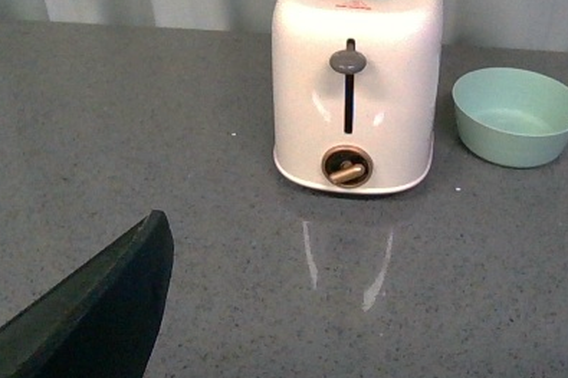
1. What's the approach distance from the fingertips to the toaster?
~27.1 centimeters.
